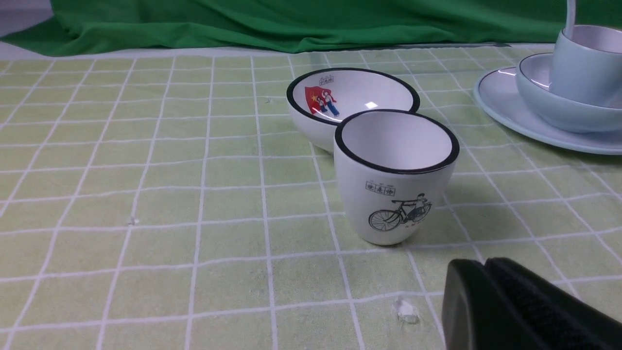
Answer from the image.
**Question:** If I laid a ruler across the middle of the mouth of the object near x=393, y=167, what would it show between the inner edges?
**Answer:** Around 7 centimetres.

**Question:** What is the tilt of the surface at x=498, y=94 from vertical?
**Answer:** Around 73 deg.

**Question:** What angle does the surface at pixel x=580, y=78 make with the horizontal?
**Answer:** Around 85 deg.

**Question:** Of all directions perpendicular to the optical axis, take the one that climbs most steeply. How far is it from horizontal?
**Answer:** Around 53 deg.

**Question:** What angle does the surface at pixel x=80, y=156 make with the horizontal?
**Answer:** Around 0 deg.

